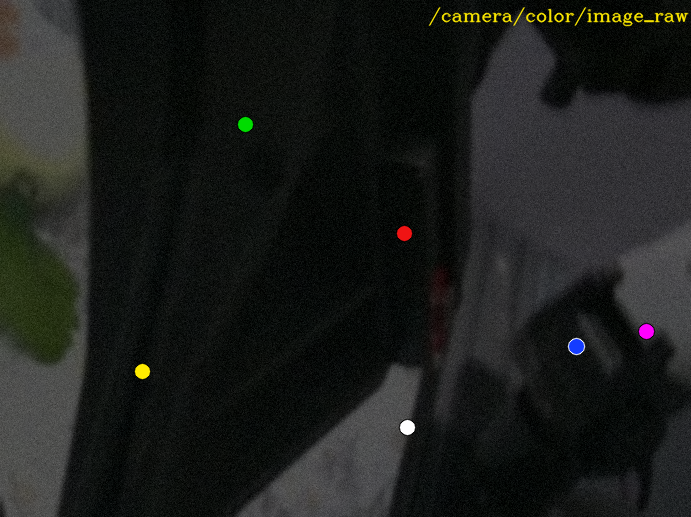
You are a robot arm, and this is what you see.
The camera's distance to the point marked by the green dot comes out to 16.7 cm.
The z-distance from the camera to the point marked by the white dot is 58.2 cm.
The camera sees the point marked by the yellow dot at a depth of 17.1 cm.
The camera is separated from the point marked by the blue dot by 49.8 cm.
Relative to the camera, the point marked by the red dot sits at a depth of 19.6 cm.
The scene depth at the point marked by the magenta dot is 48.4 cm.
